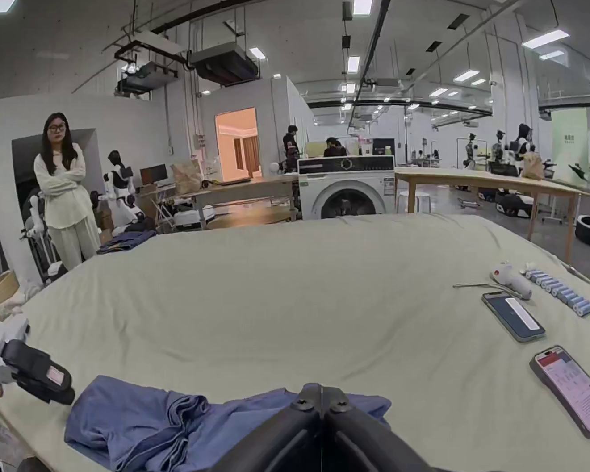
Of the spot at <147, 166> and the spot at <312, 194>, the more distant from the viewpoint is the spot at <147, 166>.
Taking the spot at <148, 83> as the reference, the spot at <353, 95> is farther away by 2.66 m.
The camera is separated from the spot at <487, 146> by 5.10 m.
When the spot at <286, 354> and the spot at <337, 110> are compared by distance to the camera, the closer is the spot at <286, 354>.
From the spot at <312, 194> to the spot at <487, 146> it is 6.34 m.
